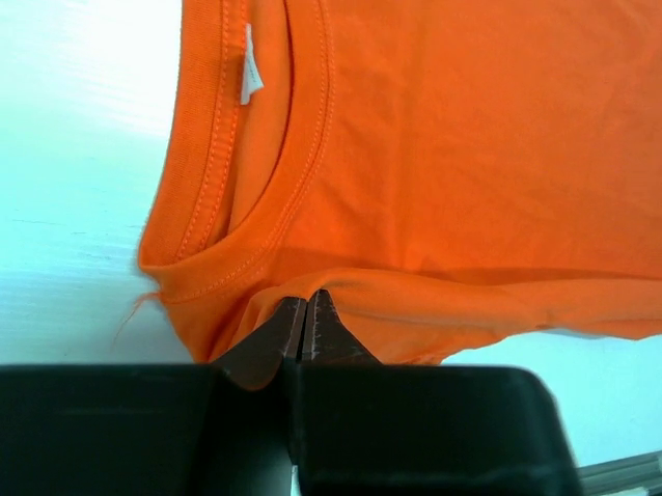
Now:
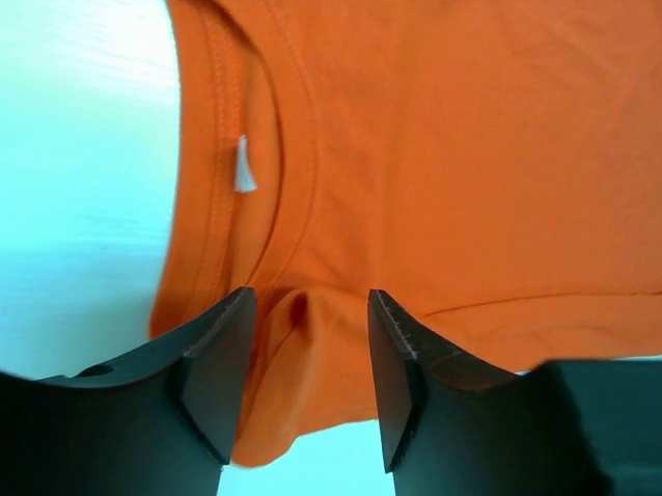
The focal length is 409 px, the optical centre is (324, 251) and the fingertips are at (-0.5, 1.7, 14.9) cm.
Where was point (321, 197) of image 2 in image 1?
[333, 123]
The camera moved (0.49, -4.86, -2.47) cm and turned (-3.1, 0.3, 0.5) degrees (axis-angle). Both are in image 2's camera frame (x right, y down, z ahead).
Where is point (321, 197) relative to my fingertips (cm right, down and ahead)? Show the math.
In image 1: (333, 123)
Lens distortion: small
Corrected for the turn = (333, 123) rotated by (3.1, -0.3, -0.5) degrees = (330, 98)
Parallax in y = 98 - 197 = -99 px
Pixels from centre = 98 - 251 = -153 px
Depth = (focal length * move down - pixels from centre * move ahead) / parallax = (409 * (-4.86) - (-153) * (-2.47)) / (-99) = (-1987.74 - 377.91) / (-99) = -2365.65 / (-99) = 23.9 cm
Right of the camera = (x - centre x) * depth / focal length = (321 - 324) * 23.9 / 409 = -0.2 cm
Down from the camera = (y - centre y) * depth / focal length = (197 - 251) * 23.9 / 409 = -3.2 cm
From the fingertips = (right, down, depth) - fingertips = (-0.2, -3.2, 23.9) - (-0.5, 1.7, 14.9) = (0.3, -4.9, 9.0) cm
If I closed now, would that point be between the fingertips? no
